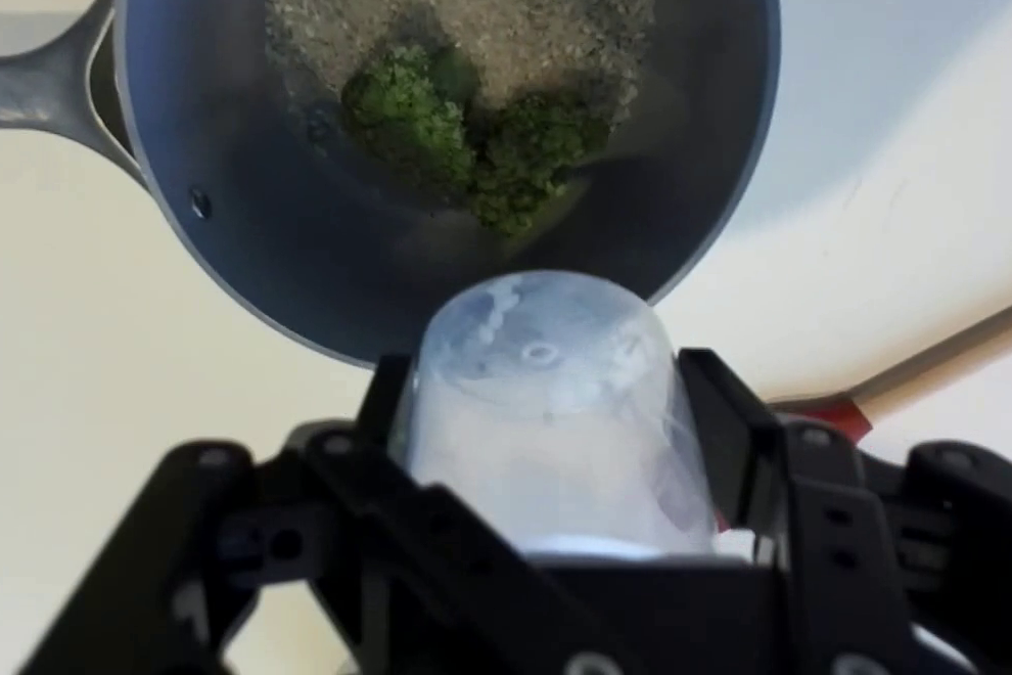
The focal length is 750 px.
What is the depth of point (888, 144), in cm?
33.5
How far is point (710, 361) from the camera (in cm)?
15.8
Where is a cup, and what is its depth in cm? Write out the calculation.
Location: (559, 431)
Opposite edges: (397, 413), (690, 413)
Apparent size = 690 - 397 = 293 px
Real size ≈ 5.6 cm
Depth = focal length × real size / apparent size = 750 × 5.6 / 293 = 14.3 cm
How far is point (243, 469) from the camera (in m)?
0.113
